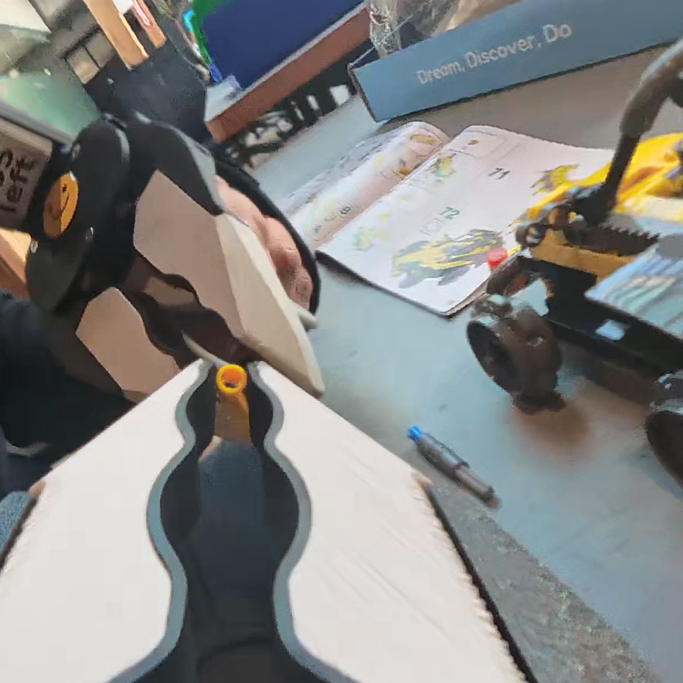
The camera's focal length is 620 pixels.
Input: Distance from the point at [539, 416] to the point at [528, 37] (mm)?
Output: 360 millimeters
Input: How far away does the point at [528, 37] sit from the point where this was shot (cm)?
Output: 49.7 centimeters
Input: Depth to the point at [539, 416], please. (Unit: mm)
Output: 225 millimeters
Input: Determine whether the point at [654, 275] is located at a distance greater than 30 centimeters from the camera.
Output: no
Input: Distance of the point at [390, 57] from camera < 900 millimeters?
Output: yes
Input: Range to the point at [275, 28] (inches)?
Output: 37.2 inches
